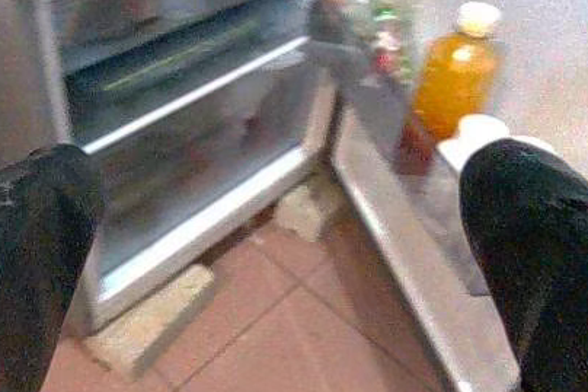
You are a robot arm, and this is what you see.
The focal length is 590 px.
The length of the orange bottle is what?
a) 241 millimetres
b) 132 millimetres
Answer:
b
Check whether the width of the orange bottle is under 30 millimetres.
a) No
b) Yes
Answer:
a
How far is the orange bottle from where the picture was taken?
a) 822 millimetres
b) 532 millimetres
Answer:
b
